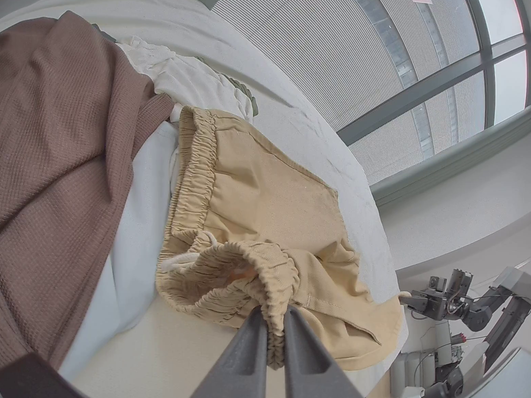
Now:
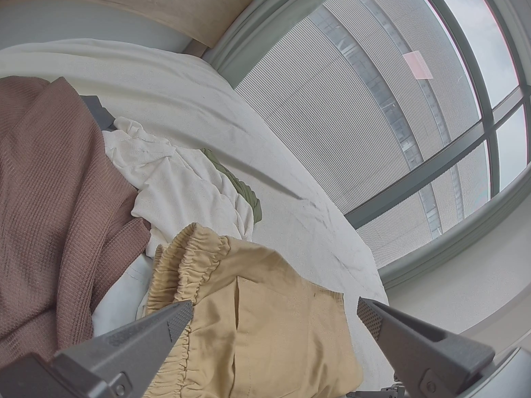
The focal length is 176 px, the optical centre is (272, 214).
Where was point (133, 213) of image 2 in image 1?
[157, 91]
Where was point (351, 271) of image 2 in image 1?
[343, 177]
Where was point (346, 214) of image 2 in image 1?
[338, 131]
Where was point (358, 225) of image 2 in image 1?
[350, 141]
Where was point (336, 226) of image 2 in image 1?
[328, 138]
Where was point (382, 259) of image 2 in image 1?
[373, 177]
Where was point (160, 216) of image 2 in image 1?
[179, 93]
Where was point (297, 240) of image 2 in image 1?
[291, 138]
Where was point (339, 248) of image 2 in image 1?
[331, 155]
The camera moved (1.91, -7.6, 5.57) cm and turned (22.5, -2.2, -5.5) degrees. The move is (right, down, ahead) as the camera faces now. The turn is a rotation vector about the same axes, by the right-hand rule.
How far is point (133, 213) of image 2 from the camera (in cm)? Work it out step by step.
Match in image 1: (157, 91)
Lens distortion: too large to triangulate
Estimated depth ≈ 13.5 cm
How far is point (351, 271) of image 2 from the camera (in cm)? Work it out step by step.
Match in image 1: (343, 177)
Lens distortion: too large to triangulate
Estimated depth ≈ 67.7 cm
